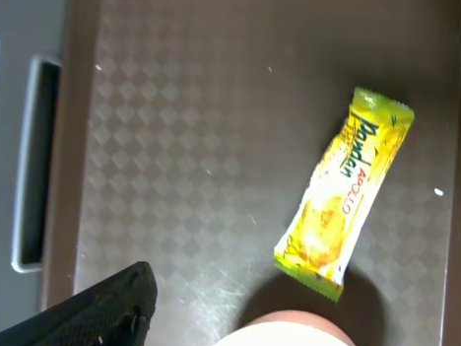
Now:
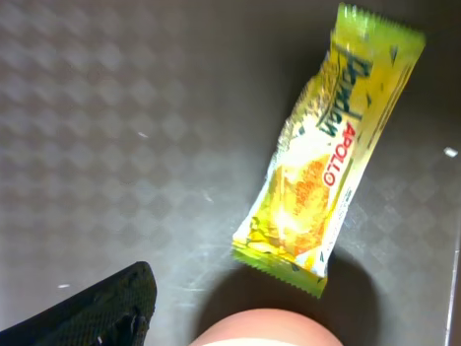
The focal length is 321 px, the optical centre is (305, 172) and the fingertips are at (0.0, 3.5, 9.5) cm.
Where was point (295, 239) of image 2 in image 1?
[318, 254]
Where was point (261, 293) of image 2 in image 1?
[290, 298]
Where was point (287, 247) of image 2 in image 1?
[312, 261]
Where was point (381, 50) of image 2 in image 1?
[385, 117]
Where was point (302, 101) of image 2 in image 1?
[329, 151]
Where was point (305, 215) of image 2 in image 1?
[327, 236]
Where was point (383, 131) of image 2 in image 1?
[386, 175]
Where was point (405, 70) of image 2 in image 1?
[401, 132]
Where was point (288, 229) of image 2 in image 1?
[313, 246]
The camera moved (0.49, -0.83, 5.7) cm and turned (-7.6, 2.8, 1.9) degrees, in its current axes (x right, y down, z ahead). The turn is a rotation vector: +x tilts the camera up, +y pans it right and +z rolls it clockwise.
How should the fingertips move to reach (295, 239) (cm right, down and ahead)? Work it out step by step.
Match in image 1: (318, 254)
Lens distortion: small
Without the rotation = (318, 254) rotated by (7.6, -2.8, -1.9) degrees = (304, 210)
Parallax in y = 210 − 239 = -29 px
Pixels from centre = 210 − 172 = 38 px
Depth = (focal length × move down − pixels from centre × move ahead) / parallax = (321 × (-0.83) − 38 × 5.7) / (-29) = (-266.43 − 216.6) / (-29) = -483.03 / (-29) = 16.7 cm
Right of the camera = (x − centre x) × depth / focal length = (295 − 305) × 16.7 / 321 = -0.5 cm
Down from the camera = (y − centre y) × depth / focal length = (239 − 172) × 16.7 / 321 = 3.5 cm
Offset = (right, down, depth) − fingertips = (-0.5, 3.5, 16.7) − (0.0, 3.5, 9.5) = (-0.5, 0.0, 7.2) cm
If I closed now, would that point be between the fingertips? no
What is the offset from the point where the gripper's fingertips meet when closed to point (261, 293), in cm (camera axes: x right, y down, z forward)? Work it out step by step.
Match in image 1: (290, 298)
Lens distortion: small
Without the rotation = (290, 298) rotated by (7.6, -2.8, -1.9) degrees = (279, 252)
Parallax in y = 252 − 293 = -41 px
Pixels from centre = 252 − 172 = 80 px
Depth = (focal length × move down − pixels from centre × move ahead) / parallax = (321 × (-0.83) − 80 × 5.7) / (-41) = (-266.43 − 456) / (-41) = -722.43 / (-41) = 17.6 cm
Right of the camera = (x − centre x) × depth / focal length = (261 − 305) × 17.6 / 321 = -2.4 cm
Down from the camera = (y − centre y) × depth / focal length = (293 − 172) × 17.6 / 321 = 6.6 cm
Offset = (right, down, depth) − fingertips = (-2.4, 6.6, 17.6) − (0.0, 3.5, 9.5) = (-2.4, 3.1, 8.1) cm
If I closed now, would that point be between the fingertips? no
